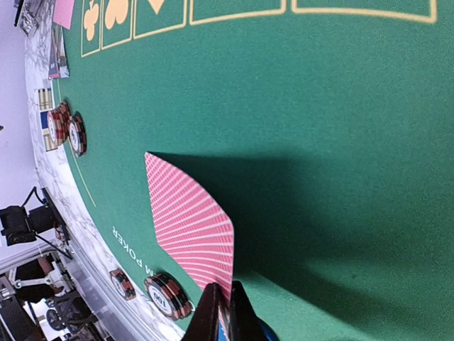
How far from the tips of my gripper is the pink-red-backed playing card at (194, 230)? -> ~3.1 cm
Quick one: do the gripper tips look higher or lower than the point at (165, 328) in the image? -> higher
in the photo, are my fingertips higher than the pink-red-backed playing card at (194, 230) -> no
